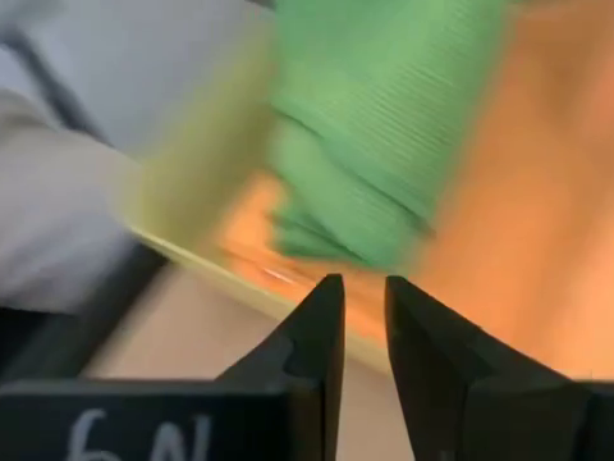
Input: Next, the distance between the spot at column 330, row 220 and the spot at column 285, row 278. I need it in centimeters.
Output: Close to 4.3 cm.
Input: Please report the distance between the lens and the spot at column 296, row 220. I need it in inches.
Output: 7.2 in, roughly.
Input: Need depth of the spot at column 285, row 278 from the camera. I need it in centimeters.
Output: Its depth is about 19.6 cm.
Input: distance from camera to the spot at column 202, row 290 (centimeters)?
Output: The camera is 20.6 cm from the spot at column 202, row 290.
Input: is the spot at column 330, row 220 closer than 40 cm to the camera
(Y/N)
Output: Y
